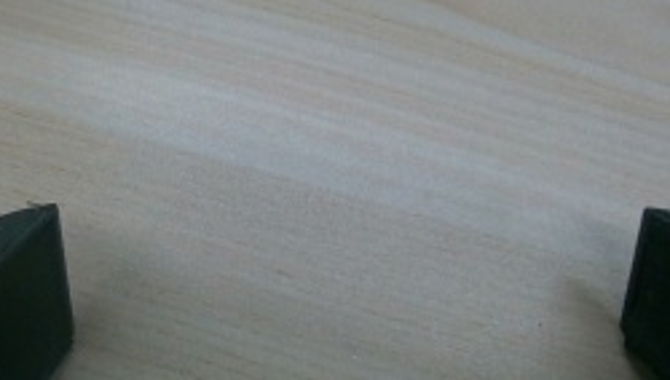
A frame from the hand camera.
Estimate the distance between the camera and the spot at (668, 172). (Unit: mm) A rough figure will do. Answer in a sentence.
The camera sees the spot at (668, 172) at a depth of 118 millimeters.
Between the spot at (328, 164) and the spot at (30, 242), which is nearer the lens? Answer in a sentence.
Between the spot at (30, 242) and the spot at (328, 164), the one more in the foreground is the spot at (30, 242).
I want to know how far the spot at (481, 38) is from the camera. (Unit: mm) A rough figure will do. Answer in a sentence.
In camera coordinates, the spot at (481, 38) has a depth of 131 millimeters.
